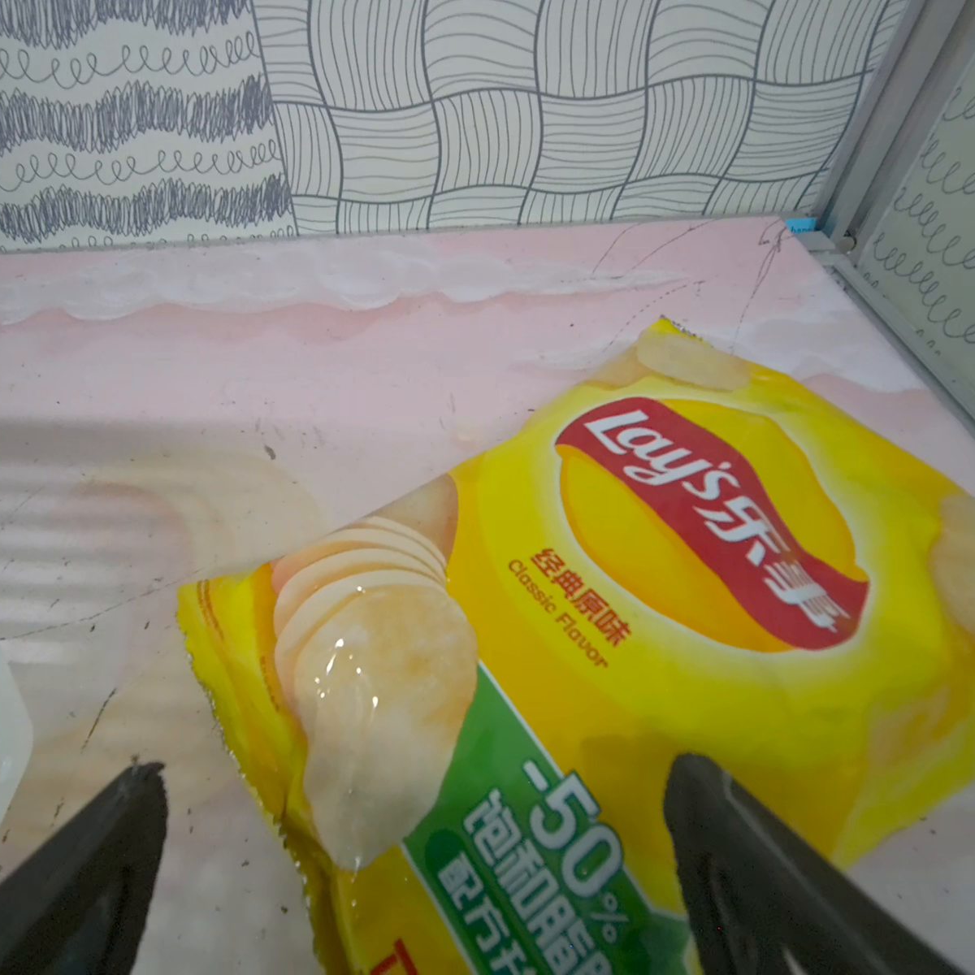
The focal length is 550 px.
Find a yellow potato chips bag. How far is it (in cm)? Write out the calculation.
Position in the image: (691, 574)
Opposite edges: (297, 861), (958, 489)
Size in pixels = √((958 − 297)² + (861 − 489)²) = 758 px
Physical size ≈ 18.8 cm
Distance = focal length × physical size ÷ size in pixels = 550 × 18.8 ÷ 758 = 13.6 cm
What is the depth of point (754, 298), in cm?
30.8
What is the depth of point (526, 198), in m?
0.396
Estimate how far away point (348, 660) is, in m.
0.123
